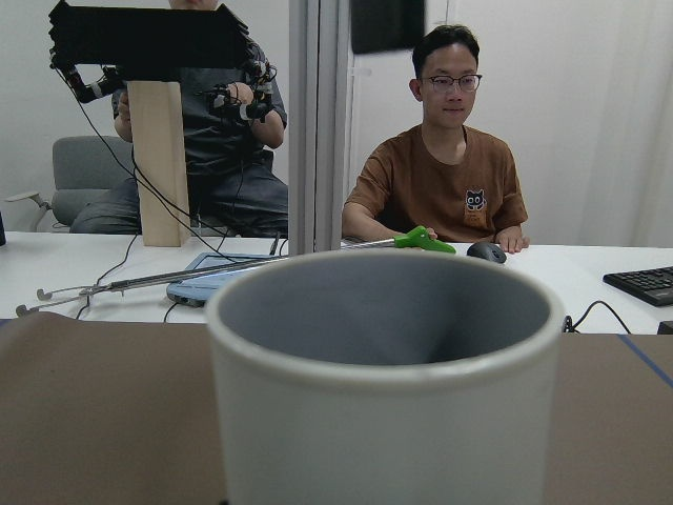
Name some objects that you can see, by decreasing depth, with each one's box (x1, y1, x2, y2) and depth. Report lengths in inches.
1. gray office chair: [7, 136, 132, 231]; 89.6 in
2. black computer mouse: [467, 242, 506, 264]; 46.4 in
3. wooden block: [128, 81, 190, 246]; 43.9 in
4. green handled grabber tool: [342, 226, 456, 254]; 40.9 in
5. black keyboard: [603, 266, 673, 306]; 40.1 in
6. white cup: [206, 249, 564, 505]; 3.2 in

